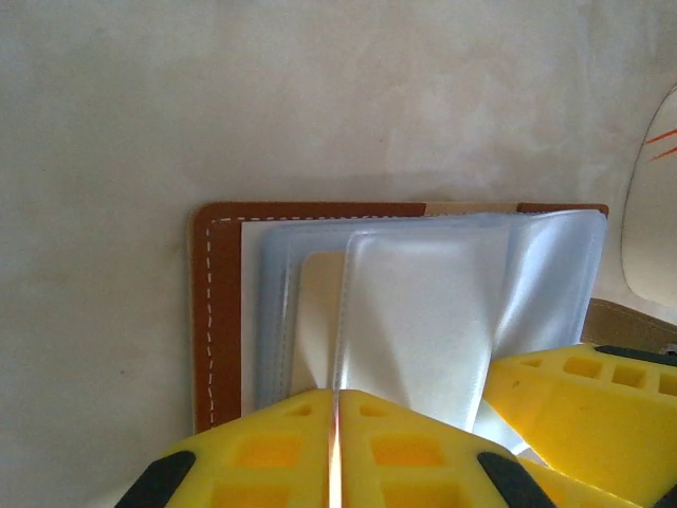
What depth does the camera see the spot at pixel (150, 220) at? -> I'd say 3.0in.
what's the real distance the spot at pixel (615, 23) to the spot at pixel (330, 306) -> It comes to 5.9in.
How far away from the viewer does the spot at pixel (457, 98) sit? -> Its depth is about 4.4in.
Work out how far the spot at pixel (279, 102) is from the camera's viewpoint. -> Looks like 3.3in.
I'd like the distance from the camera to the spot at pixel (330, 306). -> Looks like 3.6in.
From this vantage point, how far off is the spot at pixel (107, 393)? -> It's roughly 3.1in from the lens.
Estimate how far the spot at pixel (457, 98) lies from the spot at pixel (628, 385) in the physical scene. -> ~3.9in
